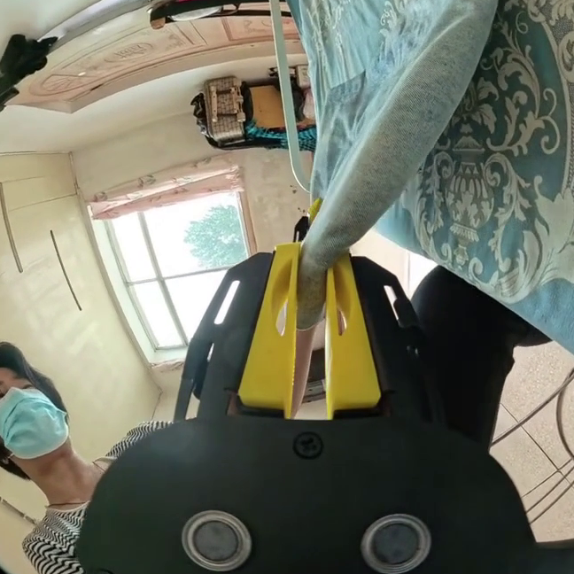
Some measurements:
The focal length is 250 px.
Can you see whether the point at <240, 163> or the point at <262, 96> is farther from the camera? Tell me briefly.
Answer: The point at <240, 163>, by depth.
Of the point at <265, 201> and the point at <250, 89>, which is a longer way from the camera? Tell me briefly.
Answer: The point at <265, 201>, by depth.
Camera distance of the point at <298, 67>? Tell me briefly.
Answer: About 1.80 m.
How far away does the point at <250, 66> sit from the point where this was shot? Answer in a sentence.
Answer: That's 1.67 m.
